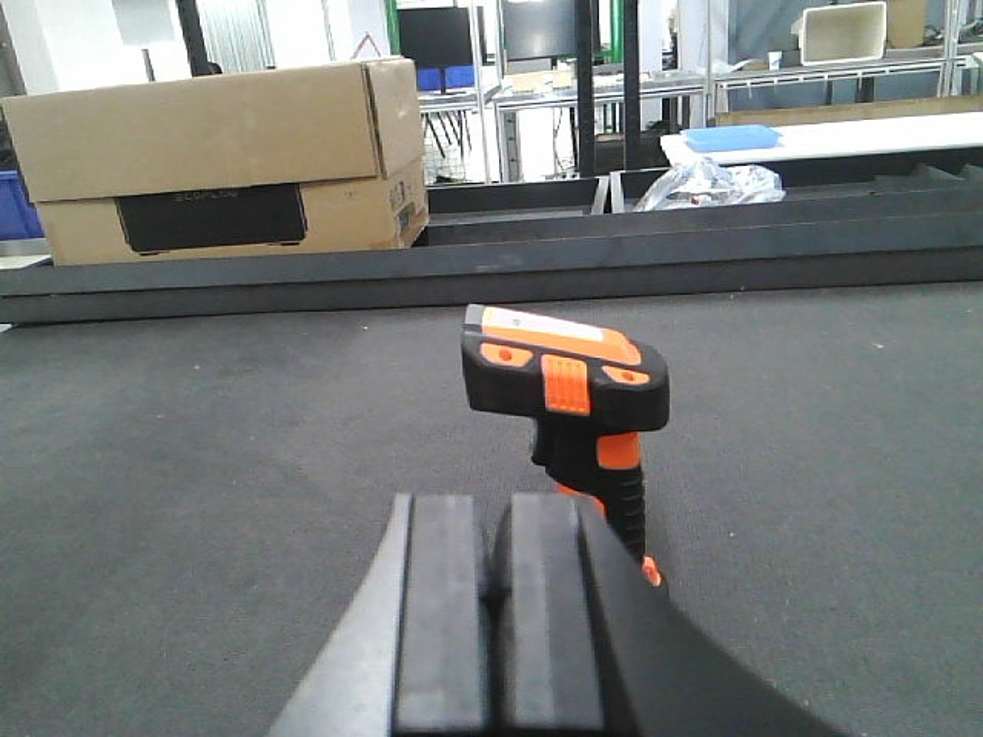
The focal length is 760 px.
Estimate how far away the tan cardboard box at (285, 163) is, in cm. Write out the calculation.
Real span ≈ 53.7 cm
Endpoints: (29, 188), (423, 150)
Span in the image = √((423 - 29)² + (188 - 150)²) = 396 px
Depth = focal length × real span / span in the image = 760 × 53.7 / 396 = 103.1 cm
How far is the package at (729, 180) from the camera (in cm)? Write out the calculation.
Real span ≈ 26.8 cm
Endpoints: (651, 186), (778, 177)
Span in the image = √((778 - 651)² + (186 - 177)²) = 127 px
Depth = focal length × real span / span in the image = 760 × 26.8 / 127 = 160.4 cm
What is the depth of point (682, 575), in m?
0.465
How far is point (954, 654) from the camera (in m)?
0.390
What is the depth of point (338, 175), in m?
0.972
